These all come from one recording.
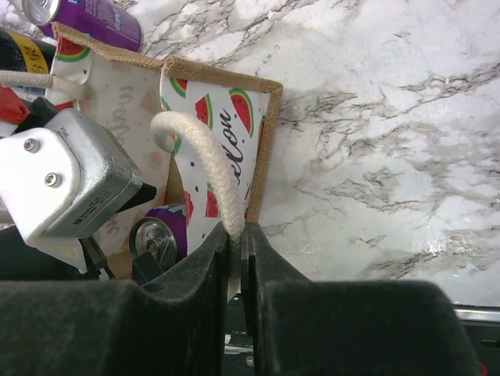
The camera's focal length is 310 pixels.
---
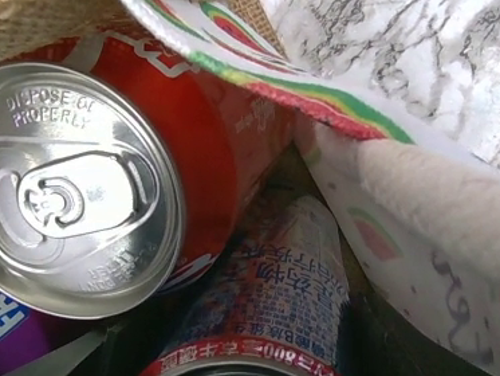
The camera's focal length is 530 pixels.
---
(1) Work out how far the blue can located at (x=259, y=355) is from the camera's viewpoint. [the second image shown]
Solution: Maybe 9.4 centimeters.
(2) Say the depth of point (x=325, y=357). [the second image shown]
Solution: Maybe 9.8 centimeters.
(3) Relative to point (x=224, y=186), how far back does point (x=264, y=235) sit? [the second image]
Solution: Approximately 3.8 centimeters.
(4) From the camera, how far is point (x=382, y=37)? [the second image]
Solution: 20.6 centimeters, roughly.
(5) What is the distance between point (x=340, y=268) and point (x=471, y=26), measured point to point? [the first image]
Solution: It comes to 25.2 centimeters.
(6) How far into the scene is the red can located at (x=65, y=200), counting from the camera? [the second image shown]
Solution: Depth: 10.7 centimeters.
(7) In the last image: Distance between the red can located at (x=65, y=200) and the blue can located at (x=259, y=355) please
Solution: Around 4.9 centimeters, point to point.
